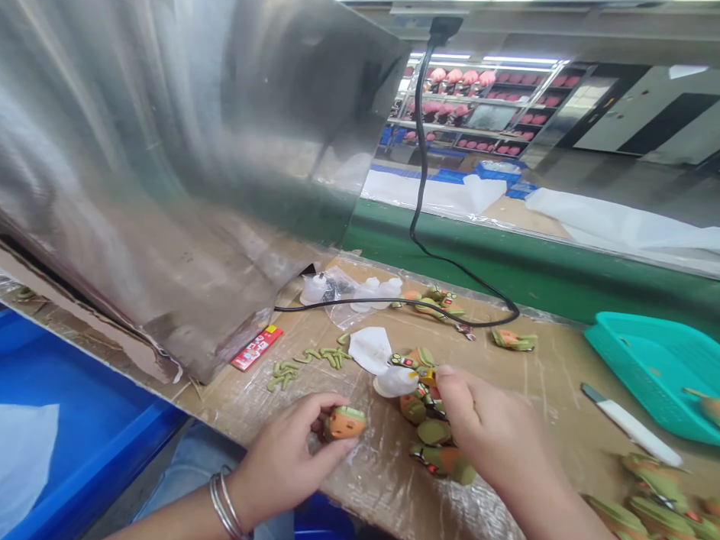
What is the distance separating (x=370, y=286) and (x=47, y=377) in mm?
705

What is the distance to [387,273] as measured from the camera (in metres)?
0.524

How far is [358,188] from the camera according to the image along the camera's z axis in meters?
0.416

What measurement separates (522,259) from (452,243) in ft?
0.545

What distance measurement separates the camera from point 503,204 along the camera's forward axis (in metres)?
1.071

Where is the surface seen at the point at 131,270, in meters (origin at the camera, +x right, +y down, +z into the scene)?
(-0.257, 0.002, 0.220)

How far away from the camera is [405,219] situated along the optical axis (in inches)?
31.02

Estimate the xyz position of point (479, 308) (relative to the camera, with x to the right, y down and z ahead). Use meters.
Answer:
(0.212, 0.092, 0.511)

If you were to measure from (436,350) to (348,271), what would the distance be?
0.227 metres

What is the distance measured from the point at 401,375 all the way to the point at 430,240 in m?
0.508

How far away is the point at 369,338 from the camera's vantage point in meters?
0.379

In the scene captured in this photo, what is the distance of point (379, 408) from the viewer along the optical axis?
31.5 centimetres

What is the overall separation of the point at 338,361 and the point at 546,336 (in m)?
0.377

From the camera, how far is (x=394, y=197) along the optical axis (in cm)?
90.4

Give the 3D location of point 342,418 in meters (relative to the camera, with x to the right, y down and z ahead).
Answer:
(-0.018, 0.191, 0.241)

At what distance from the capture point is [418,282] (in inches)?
20.73

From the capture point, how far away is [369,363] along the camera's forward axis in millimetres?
351
